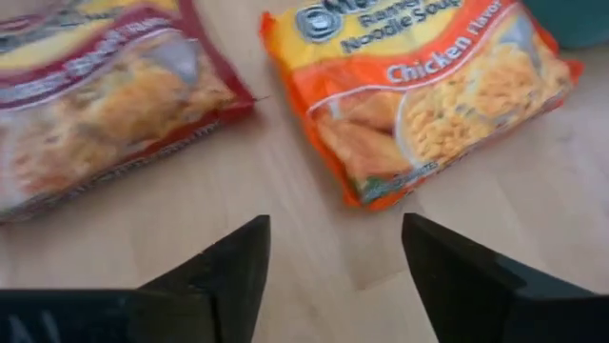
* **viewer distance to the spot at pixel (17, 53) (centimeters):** 13.7
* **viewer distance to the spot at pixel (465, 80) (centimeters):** 14.4
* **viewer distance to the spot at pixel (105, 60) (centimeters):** 13.5
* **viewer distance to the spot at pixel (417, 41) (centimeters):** 15.2
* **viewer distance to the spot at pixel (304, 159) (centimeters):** 16.3
